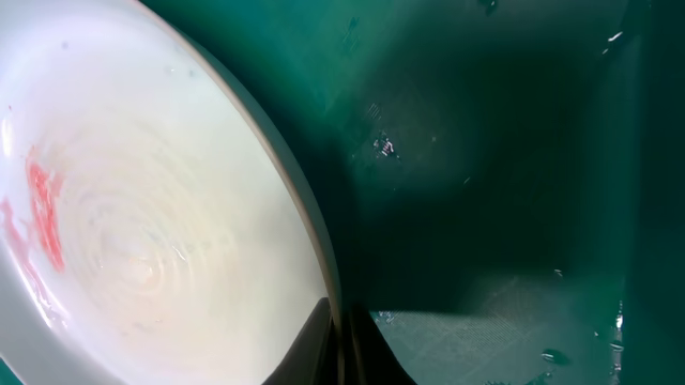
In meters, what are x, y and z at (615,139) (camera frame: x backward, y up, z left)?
(-0.069, 0.010, -0.056)

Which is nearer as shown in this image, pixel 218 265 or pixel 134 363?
pixel 218 265

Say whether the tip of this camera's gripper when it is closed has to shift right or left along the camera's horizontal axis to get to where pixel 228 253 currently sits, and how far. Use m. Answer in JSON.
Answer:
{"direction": "left", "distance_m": 0.034}

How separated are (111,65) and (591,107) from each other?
0.414ft

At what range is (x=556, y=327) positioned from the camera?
0.08m

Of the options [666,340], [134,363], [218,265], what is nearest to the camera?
[666,340]

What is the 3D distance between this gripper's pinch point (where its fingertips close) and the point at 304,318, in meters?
0.01

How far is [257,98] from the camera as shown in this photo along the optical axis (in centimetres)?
9.5

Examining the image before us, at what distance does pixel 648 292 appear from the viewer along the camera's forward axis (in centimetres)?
7.5

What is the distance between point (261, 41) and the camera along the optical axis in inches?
3.53

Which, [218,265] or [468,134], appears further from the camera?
[218,265]

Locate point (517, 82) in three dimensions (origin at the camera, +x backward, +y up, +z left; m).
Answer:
(-0.072, 0.023, -0.037)

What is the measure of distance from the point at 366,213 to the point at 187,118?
2.27 inches

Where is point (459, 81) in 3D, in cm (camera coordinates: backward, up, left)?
(-7.6, 2.4, -2.6)

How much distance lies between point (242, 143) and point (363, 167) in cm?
3.4

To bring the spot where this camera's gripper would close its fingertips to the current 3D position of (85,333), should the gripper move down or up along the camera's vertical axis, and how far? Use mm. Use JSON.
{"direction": "down", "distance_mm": 29}

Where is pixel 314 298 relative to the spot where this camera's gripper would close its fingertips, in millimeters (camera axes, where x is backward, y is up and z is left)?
(-7, 3, 7)

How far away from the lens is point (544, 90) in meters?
0.07

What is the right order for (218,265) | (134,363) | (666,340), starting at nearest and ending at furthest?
(666,340) < (218,265) < (134,363)

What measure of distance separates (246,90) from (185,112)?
2.0 centimetres

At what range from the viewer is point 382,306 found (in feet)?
0.33

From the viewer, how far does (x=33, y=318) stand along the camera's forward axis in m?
0.16

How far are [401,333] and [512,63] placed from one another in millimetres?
75

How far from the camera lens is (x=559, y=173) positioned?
7.4cm

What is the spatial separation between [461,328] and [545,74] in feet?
0.22

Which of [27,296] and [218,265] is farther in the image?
[27,296]

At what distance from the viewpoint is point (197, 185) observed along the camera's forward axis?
10.5 cm
